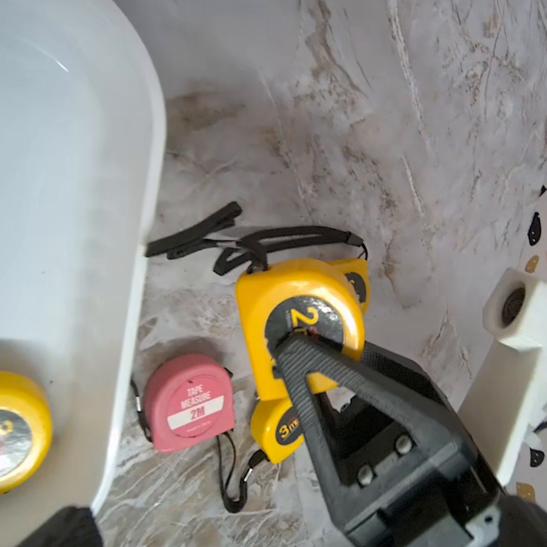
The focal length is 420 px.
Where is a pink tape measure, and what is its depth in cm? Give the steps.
Position in the image: (187, 410)
Edge pixels: (140, 420), (231, 382)
Span in pixels = √((231 - 140)² + (420 - 382)²) = 99 px
Actual span ≈ 6.2 cm
Depth = focal length × actual span / span in pixels = 420 × 6.2 / 99 = 26.3 cm
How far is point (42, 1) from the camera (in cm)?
15.3
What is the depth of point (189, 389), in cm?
27.7
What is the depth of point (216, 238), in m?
0.282
